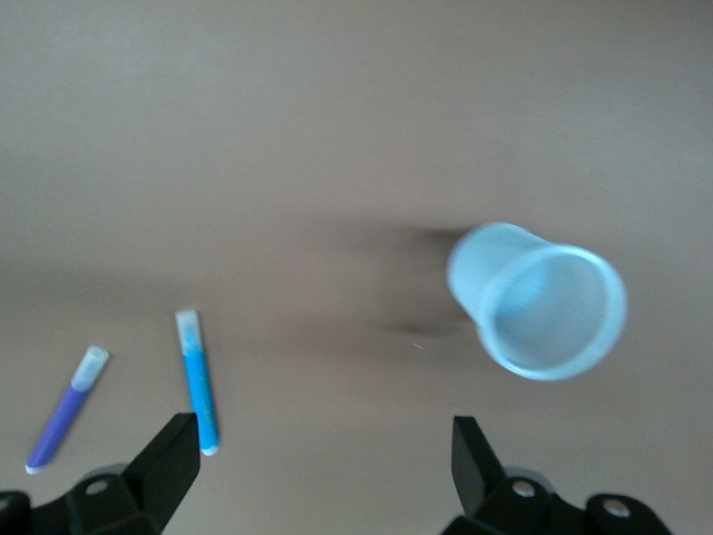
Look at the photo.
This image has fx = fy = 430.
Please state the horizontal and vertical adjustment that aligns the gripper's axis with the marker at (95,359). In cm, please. Left by 20.5 cm, down by 3.7 cm.
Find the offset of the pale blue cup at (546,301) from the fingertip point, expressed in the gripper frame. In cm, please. Right by 16.2 cm, up by 1.3 cm, forward by 18.1 cm.
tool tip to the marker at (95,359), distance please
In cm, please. About 28.1 cm.
